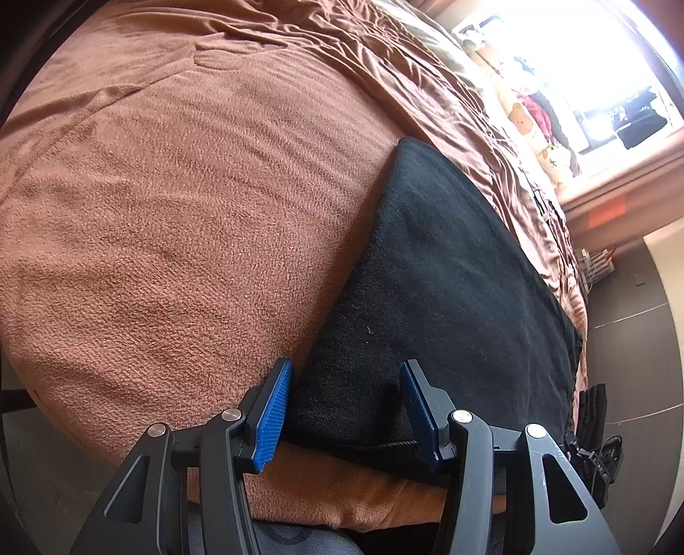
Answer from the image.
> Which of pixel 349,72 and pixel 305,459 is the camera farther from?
Pixel 349,72
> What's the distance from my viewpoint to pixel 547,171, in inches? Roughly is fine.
About 46 in
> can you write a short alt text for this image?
a robot gripper reaches toward dark folded fabric lying on a soft covered surface.
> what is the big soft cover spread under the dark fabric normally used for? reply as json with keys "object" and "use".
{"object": "blanket", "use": "keeping warm or covering a bed"}
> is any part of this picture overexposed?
yes, the bright window area at the top right is blown out to white.
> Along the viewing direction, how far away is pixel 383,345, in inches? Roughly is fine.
About 5 in
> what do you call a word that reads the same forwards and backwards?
it's called a palindrome, like "level".
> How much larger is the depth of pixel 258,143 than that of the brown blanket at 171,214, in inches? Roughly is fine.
About 2 in
